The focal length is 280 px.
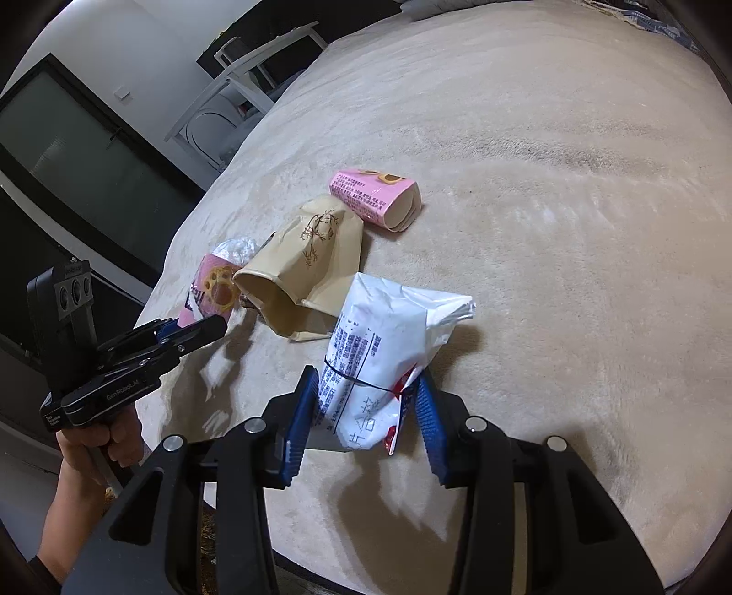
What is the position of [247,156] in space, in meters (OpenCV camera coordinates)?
(-0.223, -0.286, 0.458)

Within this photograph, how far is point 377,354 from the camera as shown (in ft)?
0.329

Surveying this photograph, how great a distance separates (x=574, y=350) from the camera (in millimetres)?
100

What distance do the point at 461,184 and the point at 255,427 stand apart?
0.183 meters

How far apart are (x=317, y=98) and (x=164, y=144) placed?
4.756ft

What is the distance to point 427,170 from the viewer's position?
0.628 ft

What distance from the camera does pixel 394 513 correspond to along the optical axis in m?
0.115

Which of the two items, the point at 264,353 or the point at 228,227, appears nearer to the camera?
the point at 264,353

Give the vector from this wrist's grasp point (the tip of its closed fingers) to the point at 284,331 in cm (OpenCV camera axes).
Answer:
(-5.3, -1.8, 5.2)

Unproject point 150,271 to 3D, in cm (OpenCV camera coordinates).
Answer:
(-117.1, -18.1, 122.4)

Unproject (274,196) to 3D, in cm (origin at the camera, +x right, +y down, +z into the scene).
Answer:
(-9.9, -12.2, 29.1)

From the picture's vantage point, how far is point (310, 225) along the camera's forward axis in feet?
0.528

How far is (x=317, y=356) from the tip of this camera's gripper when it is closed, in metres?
0.058

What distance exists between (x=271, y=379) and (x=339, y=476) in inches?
3.37

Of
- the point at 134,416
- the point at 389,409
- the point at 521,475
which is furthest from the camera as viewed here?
the point at 134,416

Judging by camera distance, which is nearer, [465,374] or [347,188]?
[465,374]

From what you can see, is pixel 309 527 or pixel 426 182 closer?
pixel 309 527

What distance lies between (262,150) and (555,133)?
442 millimetres

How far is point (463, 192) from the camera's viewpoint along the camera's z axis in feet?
0.550

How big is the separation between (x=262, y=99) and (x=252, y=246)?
967mm

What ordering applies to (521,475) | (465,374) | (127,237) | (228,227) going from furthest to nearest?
1. (127,237)
2. (228,227)
3. (465,374)
4. (521,475)

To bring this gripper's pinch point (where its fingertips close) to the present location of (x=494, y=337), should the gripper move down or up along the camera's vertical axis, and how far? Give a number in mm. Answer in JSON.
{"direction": "up", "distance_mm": 20}

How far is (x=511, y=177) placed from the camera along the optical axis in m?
0.152

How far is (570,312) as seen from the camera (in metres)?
0.107

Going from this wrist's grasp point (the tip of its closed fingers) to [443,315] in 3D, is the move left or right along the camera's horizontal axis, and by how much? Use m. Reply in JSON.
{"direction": "right", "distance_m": 0.030}

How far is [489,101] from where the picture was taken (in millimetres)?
190

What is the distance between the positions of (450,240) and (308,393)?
11.8 centimetres
